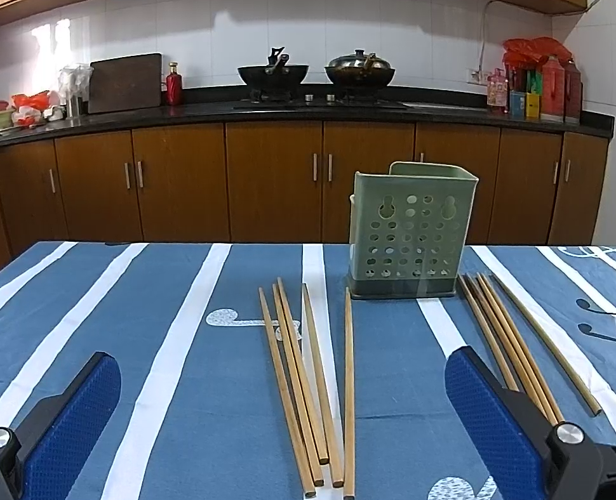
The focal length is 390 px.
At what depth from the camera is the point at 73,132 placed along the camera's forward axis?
4.448ft

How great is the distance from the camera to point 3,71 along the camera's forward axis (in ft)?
5.432

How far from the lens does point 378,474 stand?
8.87 inches

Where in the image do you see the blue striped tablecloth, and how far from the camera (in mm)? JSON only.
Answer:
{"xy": [183, 399], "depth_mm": 284}

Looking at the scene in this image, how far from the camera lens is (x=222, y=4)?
5.580 ft

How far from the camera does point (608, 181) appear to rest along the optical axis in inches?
63.82

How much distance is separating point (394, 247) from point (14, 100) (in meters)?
2.246

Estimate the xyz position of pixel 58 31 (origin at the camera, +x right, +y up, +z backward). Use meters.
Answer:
(-1.395, 1.240, -1.629)

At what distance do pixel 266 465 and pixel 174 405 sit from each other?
90 millimetres

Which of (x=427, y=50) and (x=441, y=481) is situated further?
(x=427, y=50)

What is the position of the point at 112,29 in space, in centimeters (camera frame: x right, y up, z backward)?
(-103.9, 119.1, -167.8)

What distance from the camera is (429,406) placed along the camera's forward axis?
284 mm

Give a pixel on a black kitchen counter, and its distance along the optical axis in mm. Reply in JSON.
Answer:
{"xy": [221, 113], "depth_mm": 1404}

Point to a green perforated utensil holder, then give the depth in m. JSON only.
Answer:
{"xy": [411, 228], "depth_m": 0.407}

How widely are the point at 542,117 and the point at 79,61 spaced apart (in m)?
2.559

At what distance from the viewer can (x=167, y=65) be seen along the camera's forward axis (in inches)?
70.67

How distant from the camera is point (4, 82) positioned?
168.3 centimetres

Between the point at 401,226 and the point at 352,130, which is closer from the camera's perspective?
the point at 401,226

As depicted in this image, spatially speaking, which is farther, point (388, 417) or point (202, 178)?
point (202, 178)

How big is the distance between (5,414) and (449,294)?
0.473m
